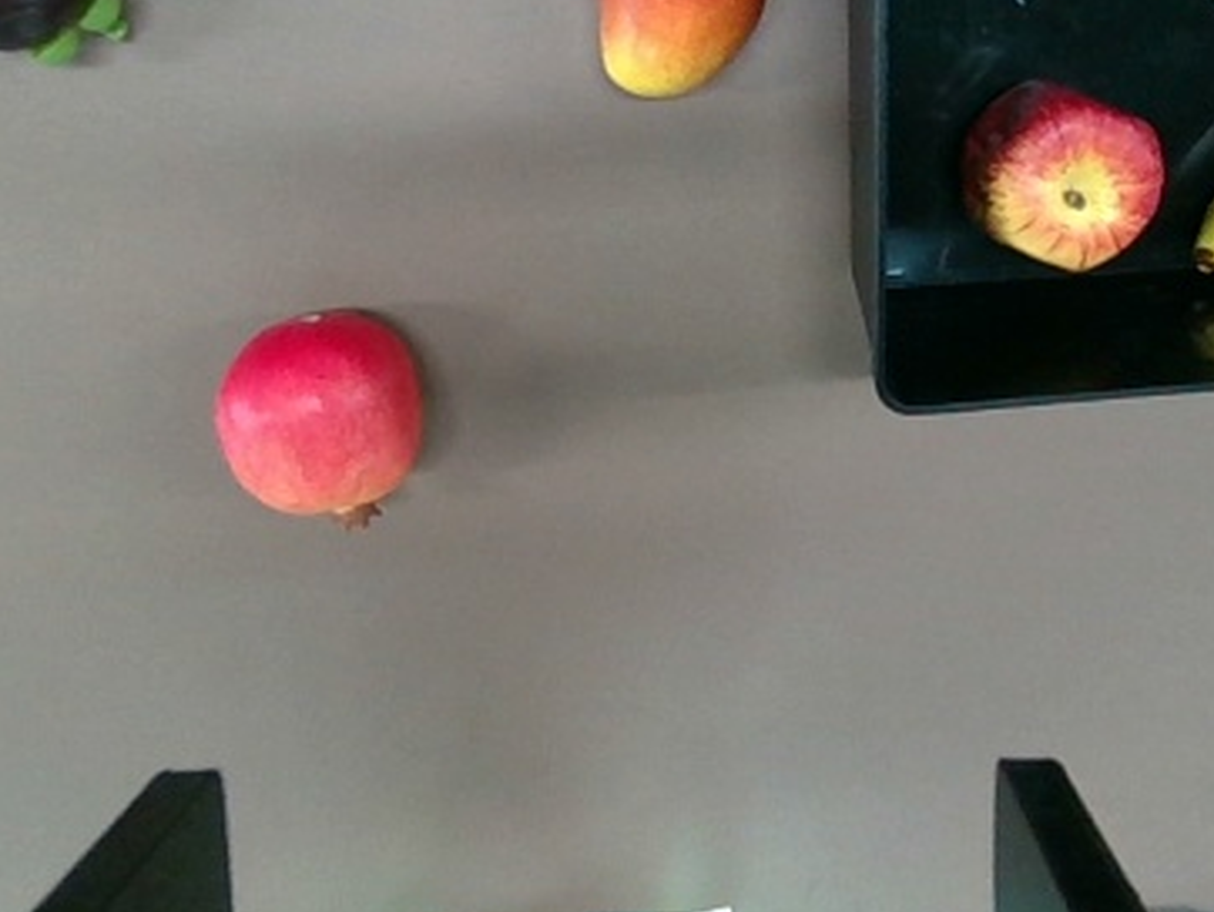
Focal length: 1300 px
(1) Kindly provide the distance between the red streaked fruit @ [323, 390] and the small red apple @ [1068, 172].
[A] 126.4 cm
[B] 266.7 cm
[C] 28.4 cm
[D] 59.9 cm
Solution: C
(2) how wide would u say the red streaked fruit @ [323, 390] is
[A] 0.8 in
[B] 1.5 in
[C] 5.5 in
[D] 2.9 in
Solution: D
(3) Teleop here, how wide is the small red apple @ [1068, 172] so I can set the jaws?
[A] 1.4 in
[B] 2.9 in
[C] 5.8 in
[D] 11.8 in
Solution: B
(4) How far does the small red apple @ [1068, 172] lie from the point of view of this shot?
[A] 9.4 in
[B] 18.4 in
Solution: B
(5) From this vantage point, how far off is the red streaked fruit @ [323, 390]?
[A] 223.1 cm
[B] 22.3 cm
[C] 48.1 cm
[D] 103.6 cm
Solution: C
